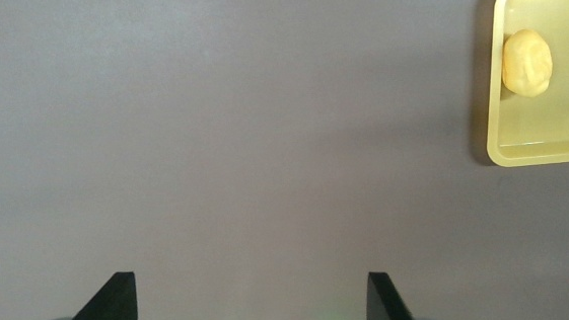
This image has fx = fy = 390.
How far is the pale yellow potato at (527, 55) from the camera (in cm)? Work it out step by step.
True span ~ 9.0 cm
Opposite edges: (527, 29), (527, 96)
Span in pixels = 96 - 29 = 67 px
Distance = focal length * true span / span in pixels = 390 * 9.0 / 67 = 52.4 cm
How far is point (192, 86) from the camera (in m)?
0.586
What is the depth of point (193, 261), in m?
0.667
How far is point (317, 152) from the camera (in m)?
0.606
